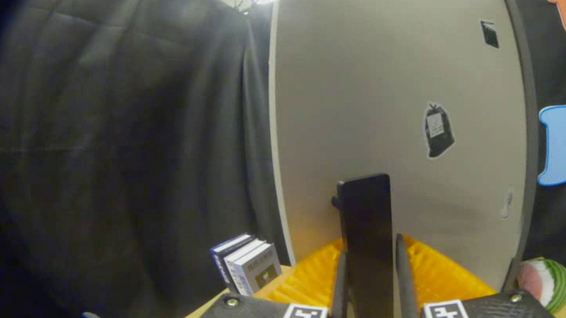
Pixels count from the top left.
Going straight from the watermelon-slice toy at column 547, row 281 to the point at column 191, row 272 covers 110 cm.
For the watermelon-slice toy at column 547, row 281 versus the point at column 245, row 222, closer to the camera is the watermelon-slice toy at column 547, row 281.
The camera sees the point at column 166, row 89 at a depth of 79 cm.
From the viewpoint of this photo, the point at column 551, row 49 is 37 cm away.
